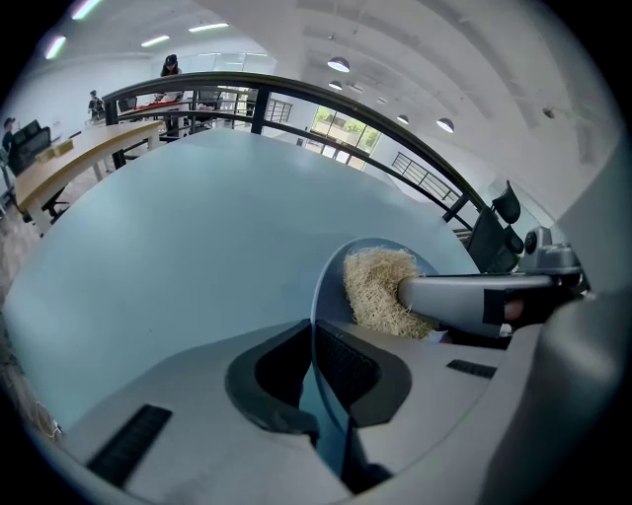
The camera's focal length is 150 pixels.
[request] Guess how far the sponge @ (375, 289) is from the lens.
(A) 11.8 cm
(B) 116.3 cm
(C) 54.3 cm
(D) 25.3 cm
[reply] A
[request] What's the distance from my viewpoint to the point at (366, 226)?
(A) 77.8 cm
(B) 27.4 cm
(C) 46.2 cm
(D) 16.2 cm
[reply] B
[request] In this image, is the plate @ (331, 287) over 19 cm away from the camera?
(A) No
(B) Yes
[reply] A
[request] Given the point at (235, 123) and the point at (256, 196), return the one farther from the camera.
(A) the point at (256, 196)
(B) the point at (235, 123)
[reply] B
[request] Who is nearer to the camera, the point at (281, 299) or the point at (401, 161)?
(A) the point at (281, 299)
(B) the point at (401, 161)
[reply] A
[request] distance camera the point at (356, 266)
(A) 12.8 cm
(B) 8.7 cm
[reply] A
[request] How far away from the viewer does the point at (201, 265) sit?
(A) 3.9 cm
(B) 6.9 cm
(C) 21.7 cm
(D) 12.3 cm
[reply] D
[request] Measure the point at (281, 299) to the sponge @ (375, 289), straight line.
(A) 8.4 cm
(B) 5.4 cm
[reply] A
